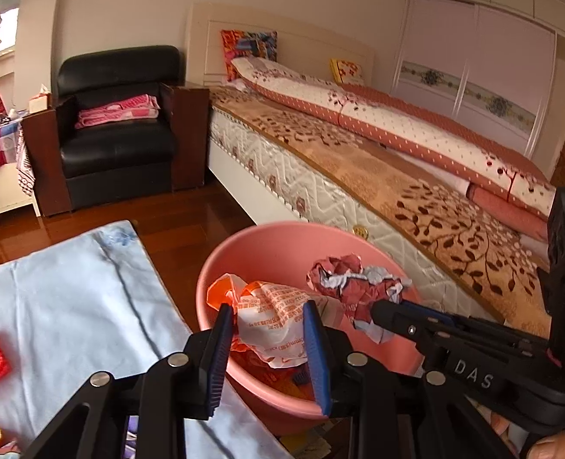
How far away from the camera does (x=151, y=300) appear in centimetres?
22.5

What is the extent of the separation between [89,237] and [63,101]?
4.045 feet

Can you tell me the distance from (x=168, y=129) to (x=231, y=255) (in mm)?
1112

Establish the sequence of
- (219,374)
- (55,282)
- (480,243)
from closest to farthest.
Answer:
(219,374) < (55,282) < (480,243)

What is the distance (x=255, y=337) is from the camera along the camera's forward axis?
0.119 m

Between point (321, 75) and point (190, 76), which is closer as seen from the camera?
point (190, 76)

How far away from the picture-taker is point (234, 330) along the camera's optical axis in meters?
0.118

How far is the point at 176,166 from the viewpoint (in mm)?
1232

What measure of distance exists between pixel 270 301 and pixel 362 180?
0.516 m

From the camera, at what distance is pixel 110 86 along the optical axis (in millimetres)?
1167

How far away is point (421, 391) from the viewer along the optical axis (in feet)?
0.203

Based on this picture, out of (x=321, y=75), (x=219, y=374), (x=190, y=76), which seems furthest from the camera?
(x=321, y=75)

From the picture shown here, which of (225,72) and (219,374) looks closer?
(219,374)

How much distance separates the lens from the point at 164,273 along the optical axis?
0.893m

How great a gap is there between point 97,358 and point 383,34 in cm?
316.2

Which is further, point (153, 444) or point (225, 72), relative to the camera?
point (225, 72)

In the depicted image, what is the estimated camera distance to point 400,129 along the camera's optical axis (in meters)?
0.697

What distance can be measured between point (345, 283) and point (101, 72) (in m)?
1.727

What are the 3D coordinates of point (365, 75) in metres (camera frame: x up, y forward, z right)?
(1.507, 2.207, 0.831)

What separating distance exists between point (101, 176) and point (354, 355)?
130.2cm

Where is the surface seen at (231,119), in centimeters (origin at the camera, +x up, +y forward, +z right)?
(47.3, 105.9, -21.5)

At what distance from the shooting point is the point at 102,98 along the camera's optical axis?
113.8cm

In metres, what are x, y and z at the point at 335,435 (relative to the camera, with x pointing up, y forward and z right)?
(-0.324, 0.322, 0.090)
